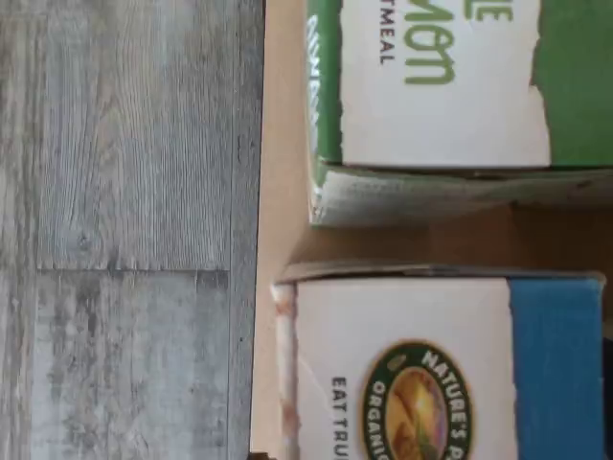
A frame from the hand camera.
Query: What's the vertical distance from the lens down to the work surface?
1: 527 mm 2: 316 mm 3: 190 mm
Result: 2
